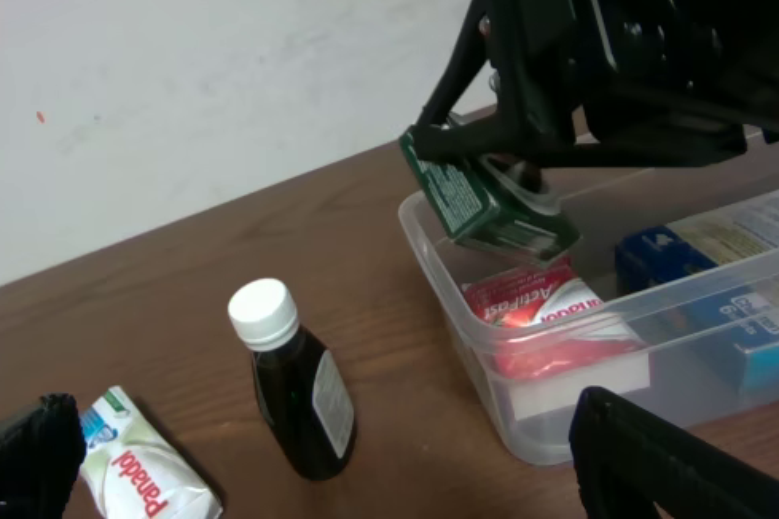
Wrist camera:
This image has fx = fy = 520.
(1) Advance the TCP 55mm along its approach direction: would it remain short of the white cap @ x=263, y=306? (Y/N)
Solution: Y
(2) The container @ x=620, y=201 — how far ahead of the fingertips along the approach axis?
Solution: roughly 23cm
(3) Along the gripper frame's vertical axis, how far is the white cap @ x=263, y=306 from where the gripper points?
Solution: 6cm down
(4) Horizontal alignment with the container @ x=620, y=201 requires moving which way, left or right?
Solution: right
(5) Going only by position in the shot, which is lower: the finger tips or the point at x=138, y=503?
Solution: the point at x=138, y=503
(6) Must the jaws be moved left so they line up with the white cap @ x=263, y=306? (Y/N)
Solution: Y
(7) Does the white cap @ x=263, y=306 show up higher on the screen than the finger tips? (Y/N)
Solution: Y
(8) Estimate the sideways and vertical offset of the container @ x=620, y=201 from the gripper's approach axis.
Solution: 19cm right, then 5cm down
